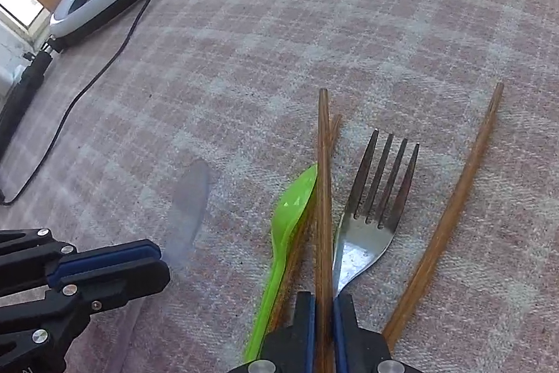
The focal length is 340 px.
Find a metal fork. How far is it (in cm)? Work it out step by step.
Pixel: (366, 232)
Edges: (345, 208), (397, 225)
Apparent size = √((397 − 345)² + (225 − 208)²) = 55 px
True size ≈ 2.3 cm
Distance = focal length × true size / apparent size = 340 × 2.3 / 55 = 14.2 cm
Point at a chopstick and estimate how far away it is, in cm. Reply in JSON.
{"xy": [419, 283], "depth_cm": 12.9}
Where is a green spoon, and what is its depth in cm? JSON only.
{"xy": [291, 204], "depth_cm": 14.5}
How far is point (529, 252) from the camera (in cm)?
12.1
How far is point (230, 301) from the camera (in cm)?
15.0
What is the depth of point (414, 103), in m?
0.16
